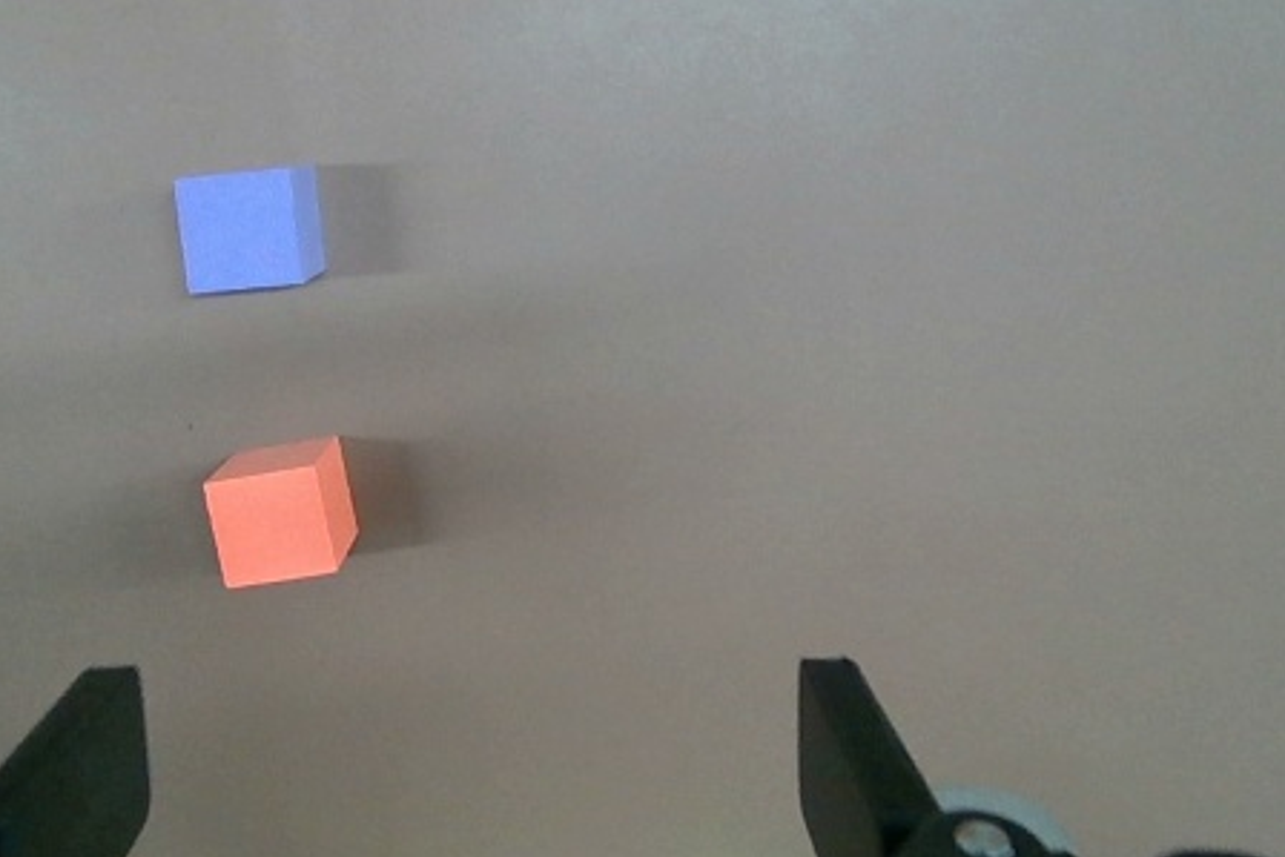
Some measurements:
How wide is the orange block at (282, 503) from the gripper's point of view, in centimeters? 7.6
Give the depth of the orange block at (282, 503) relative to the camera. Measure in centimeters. 59.3
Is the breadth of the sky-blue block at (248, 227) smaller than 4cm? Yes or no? No
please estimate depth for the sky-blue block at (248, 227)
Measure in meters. 0.572
